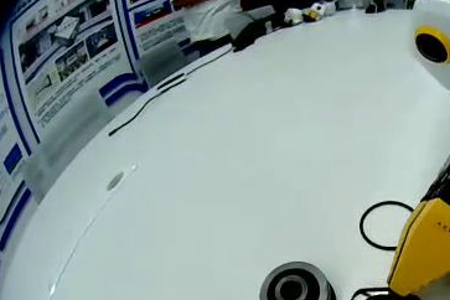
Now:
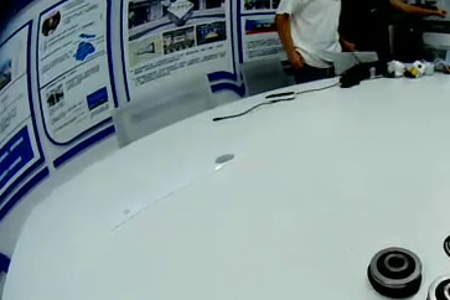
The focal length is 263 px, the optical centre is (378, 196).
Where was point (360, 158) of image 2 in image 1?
[246, 131]
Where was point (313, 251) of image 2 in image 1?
[201, 285]
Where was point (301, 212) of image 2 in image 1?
[184, 231]
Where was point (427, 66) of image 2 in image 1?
[327, 6]
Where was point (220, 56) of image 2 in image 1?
[115, 60]
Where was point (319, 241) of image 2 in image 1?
[205, 268]
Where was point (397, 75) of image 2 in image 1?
[295, 22]
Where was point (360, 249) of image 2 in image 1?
[252, 269]
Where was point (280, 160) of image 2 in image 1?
[164, 163]
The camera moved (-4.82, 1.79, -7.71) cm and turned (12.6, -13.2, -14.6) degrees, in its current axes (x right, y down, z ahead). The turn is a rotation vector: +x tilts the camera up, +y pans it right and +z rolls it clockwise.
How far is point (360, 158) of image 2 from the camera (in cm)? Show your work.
In image 1: (246, 131)
Lens distortion: too large to triangulate
Depth: about 42.1 cm
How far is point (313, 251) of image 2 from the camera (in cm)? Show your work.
In image 1: (201, 285)
Lens distortion: too large to triangulate
Depth: about 24.5 cm
